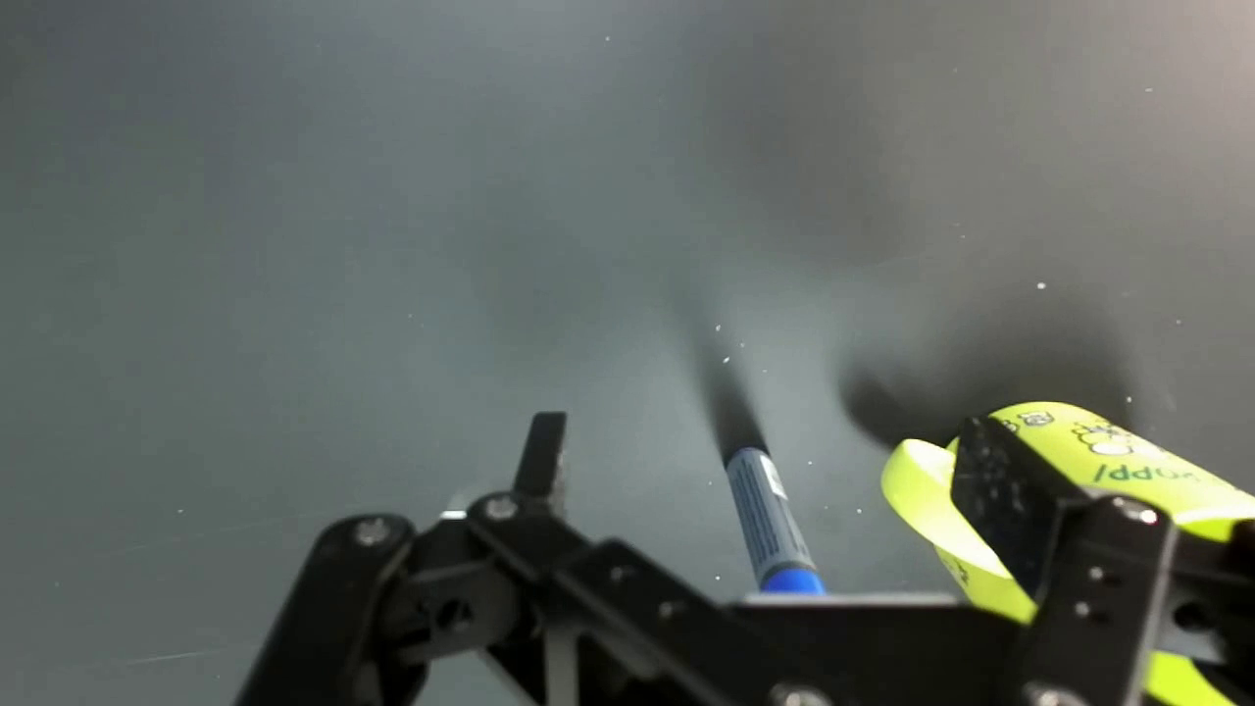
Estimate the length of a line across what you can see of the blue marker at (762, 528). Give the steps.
Physical size ≈ 1.6 cm
Edges: (744, 536), (791, 517)
Size in pixels = √((791 - 744)² + (536 - 517)²) = 51 px
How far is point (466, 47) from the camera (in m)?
0.254
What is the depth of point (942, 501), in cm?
22.4
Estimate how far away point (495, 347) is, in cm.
28.2
